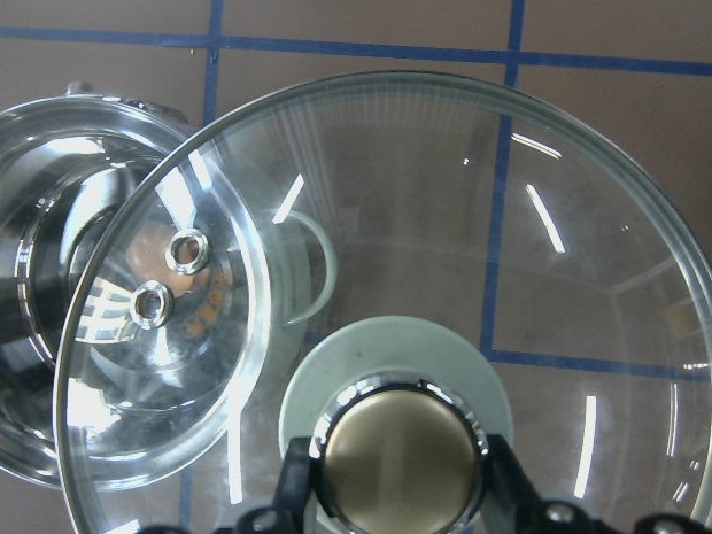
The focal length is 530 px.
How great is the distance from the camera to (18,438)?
343 mm

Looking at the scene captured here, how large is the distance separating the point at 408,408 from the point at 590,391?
0.950 ft

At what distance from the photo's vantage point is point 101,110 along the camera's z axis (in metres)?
0.320

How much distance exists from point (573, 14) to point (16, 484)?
2.024 feet

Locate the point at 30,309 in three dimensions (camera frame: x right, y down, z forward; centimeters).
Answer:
(-24.0, 3.1, 39.1)

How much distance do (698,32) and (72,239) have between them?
50.1 cm

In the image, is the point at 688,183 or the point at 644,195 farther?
the point at 688,183

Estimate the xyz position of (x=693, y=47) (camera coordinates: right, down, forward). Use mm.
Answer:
(259, -169, 403)

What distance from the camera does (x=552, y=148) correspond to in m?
0.207

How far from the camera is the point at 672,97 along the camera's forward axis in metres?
0.406

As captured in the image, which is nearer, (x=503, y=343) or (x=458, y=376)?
(x=458, y=376)

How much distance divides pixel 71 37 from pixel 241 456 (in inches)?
15.15

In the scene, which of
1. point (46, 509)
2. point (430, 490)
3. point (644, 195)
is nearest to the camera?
point (430, 490)

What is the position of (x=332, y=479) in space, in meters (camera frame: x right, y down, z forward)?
(-0.006, 0.055, 0.138)

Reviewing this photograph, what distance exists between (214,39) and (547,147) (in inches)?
12.90

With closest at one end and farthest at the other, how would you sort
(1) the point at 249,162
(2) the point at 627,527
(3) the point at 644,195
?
(3) the point at 644,195 < (1) the point at 249,162 < (2) the point at 627,527

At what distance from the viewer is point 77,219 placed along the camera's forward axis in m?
0.395

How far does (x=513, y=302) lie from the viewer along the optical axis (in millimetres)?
423

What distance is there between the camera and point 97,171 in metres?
0.377

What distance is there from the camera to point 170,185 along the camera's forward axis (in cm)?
20.3

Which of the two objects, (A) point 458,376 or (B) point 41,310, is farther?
(B) point 41,310

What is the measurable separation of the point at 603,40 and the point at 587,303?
208 mm

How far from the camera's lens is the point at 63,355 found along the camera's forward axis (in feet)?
0.655
